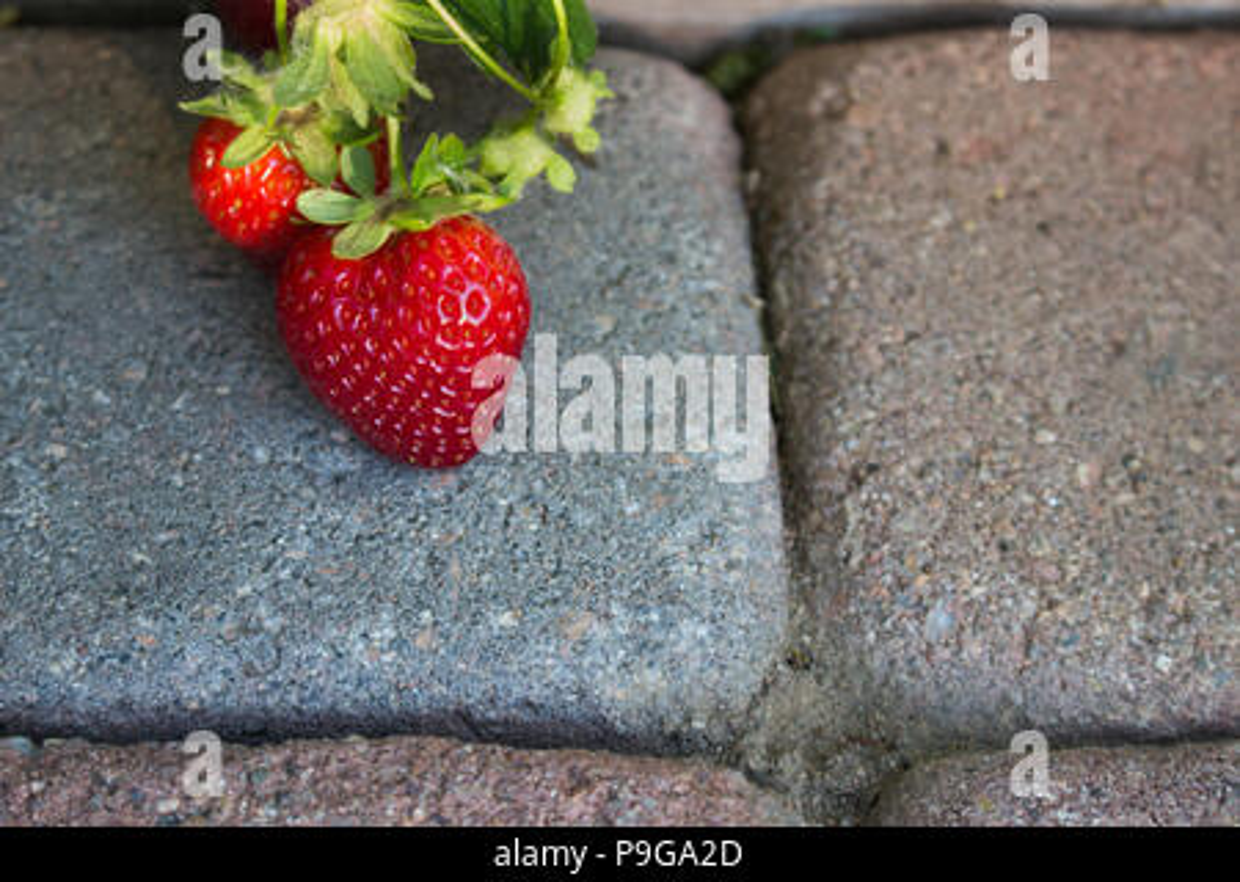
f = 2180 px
<question>gripper aperture needed for the small red strawberry at pixel (406, 332), in millimetres? Answer in JSON.</question>
<answer>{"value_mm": 30}</answer>
<question>From this vantage point, how far off is the green calyx at pixel (403, 197), in millimetres? Answer in JSON.</question>
<answer>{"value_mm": 266}</answer>
<question>How far is the green calyx at pixel (403, 197) from the small red strawberry at pixel (406, 332), in millimetres? Answer in JSON.</question>
<answer>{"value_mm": 16}</answer>
